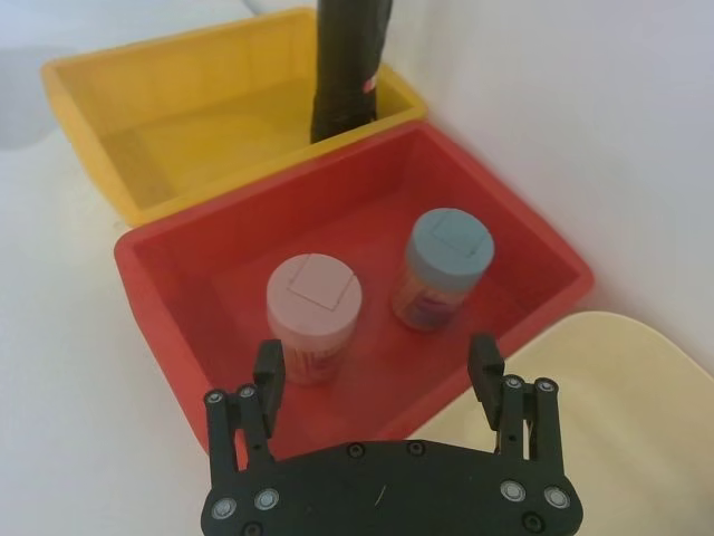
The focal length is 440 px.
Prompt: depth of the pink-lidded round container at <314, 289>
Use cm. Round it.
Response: 23

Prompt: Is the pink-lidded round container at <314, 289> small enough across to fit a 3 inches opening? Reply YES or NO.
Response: YES.

